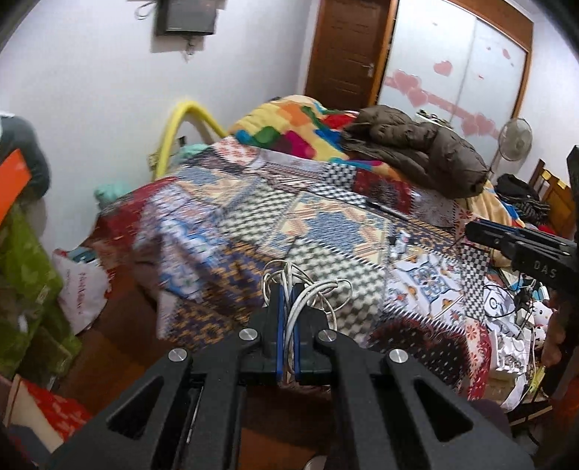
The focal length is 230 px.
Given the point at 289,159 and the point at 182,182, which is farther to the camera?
the point at 289,159

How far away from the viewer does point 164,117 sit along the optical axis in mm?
1032

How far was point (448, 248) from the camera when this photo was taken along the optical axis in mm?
496

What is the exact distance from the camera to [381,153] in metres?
0.675

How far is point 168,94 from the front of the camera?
3.204 ft

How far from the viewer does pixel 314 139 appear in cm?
81.0

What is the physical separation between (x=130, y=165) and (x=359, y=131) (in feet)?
3.713

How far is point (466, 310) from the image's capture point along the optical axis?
17.17 inches

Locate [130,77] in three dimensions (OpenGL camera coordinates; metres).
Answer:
(-0.762, 0.755, -0.693)

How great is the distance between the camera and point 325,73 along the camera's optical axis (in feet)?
7.743

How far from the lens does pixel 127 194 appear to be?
0.443 meters

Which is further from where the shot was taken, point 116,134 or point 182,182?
point 116,134

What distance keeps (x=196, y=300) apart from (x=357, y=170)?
583 mm

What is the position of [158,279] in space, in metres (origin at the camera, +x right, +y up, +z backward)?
(-0.241, -0.083, -0.365)

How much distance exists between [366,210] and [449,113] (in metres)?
2.071

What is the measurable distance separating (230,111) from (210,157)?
3.866 feet

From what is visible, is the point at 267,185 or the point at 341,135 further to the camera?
the point at 341,135

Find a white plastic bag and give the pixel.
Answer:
(80, 286)
